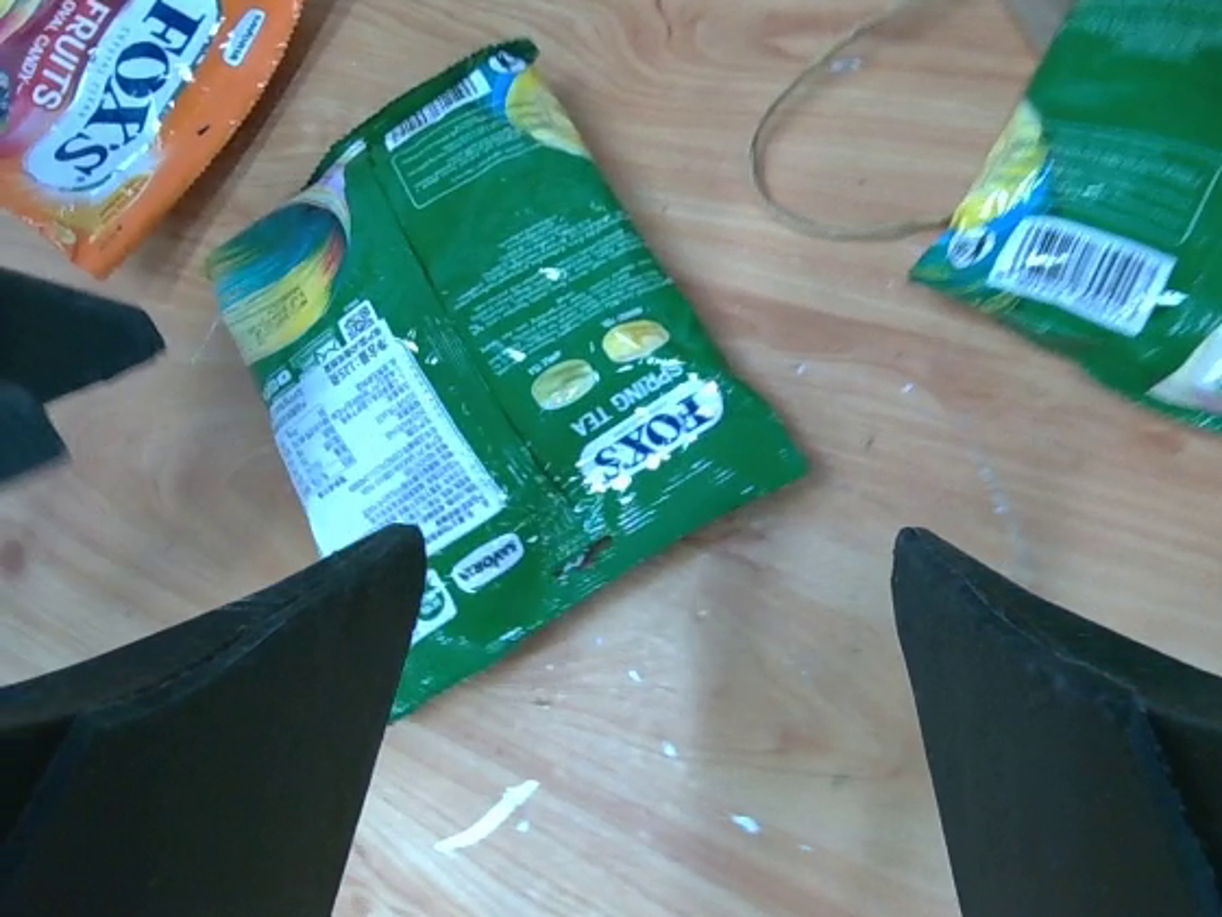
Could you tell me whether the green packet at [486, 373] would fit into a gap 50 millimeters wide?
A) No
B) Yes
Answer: A) No
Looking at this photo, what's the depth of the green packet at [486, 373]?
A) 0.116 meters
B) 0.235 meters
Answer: B) 0.235 meters
